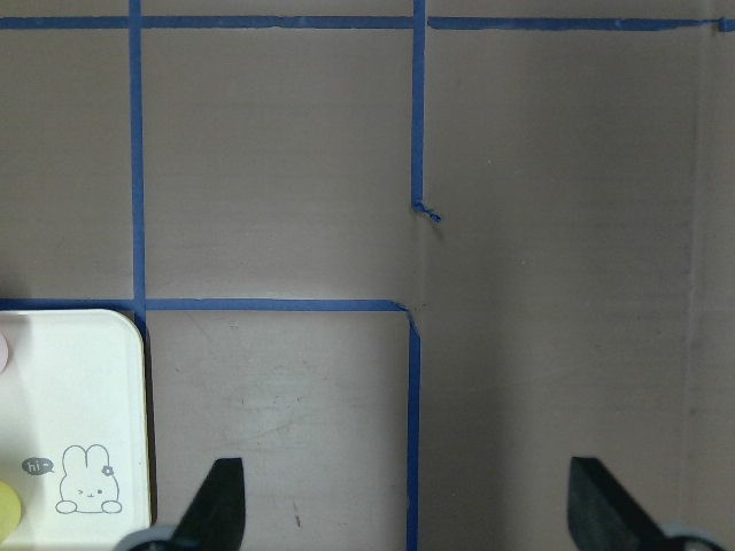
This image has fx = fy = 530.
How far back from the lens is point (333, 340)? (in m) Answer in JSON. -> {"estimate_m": 0.468}
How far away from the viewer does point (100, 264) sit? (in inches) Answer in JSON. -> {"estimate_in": 18.3}
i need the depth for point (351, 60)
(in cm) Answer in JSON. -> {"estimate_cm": 45.3}
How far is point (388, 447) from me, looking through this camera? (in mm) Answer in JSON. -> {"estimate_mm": 473}
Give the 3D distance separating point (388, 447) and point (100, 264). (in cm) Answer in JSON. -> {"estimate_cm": 30.0}
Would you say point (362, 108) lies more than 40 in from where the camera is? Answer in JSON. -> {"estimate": false}
